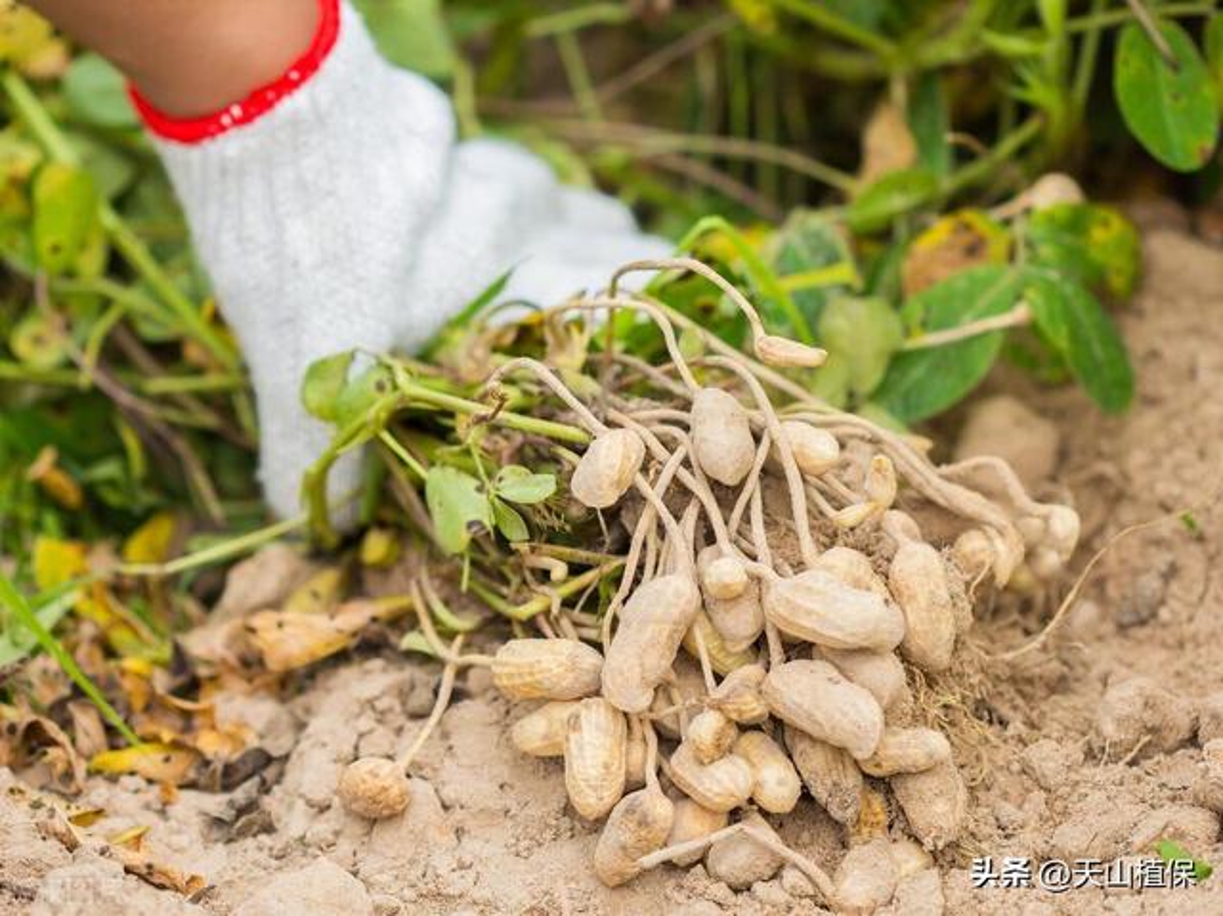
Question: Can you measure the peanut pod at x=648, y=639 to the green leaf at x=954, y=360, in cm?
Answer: Close to 18.9 cm.

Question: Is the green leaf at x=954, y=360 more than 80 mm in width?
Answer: nope

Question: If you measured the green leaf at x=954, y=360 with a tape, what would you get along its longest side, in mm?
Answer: I'd guess 59 mm.

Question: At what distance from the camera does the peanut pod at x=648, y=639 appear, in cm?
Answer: Roughly 58.1 cm from the viewpoint.

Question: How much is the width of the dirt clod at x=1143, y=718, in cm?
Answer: I'd say 2.7 cm.

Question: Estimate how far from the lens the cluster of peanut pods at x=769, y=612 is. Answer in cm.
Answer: Looks like 58.2 cm.

